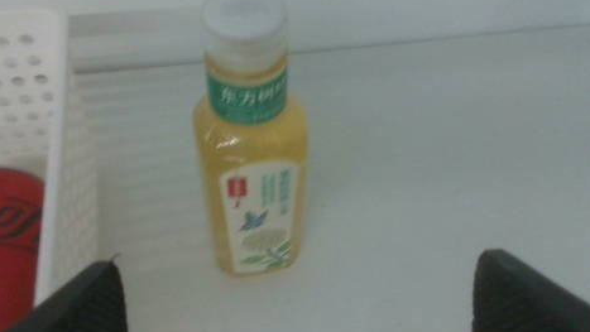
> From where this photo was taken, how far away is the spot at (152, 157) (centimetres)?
about 47.0 centimetres
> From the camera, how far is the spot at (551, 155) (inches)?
about 18.7 inches
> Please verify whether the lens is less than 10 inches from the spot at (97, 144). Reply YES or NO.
NO
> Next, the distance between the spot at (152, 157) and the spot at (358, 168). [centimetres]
about 17.0 centimetres
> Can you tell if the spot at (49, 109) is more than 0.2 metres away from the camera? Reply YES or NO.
YES
